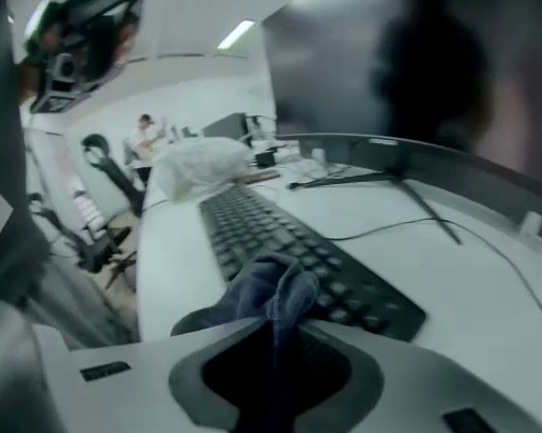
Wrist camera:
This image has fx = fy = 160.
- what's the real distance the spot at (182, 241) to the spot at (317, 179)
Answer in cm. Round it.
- 34 centimeters
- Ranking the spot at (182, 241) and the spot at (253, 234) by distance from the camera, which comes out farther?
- the spot at (182, 241)
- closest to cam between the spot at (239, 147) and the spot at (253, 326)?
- the spot at (253, 326)
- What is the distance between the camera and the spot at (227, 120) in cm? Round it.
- 88 centimeters
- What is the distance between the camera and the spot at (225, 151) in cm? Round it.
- 49 centimeters
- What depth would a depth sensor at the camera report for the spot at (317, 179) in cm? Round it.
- 41 centimeters
